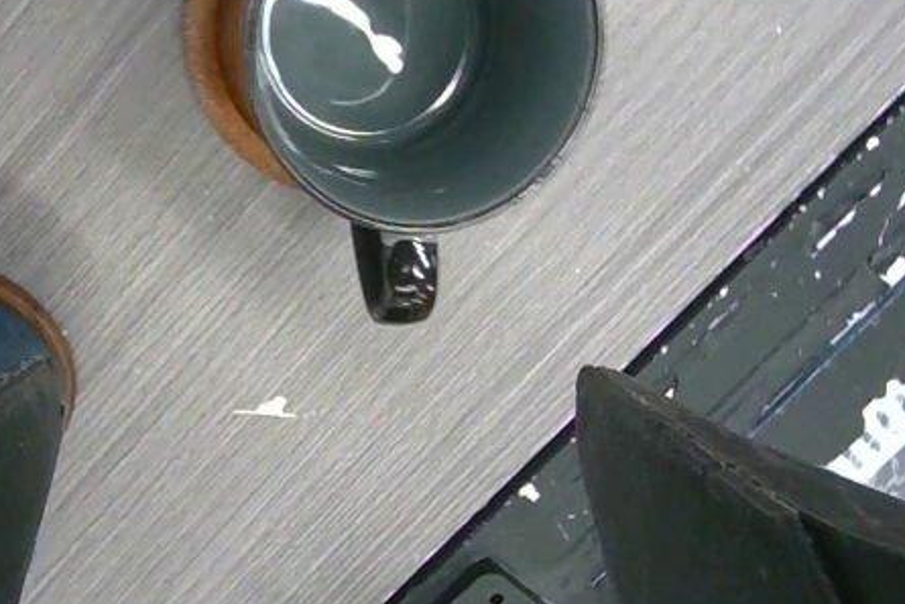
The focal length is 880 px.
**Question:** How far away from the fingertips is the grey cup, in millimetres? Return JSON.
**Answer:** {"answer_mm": 180}

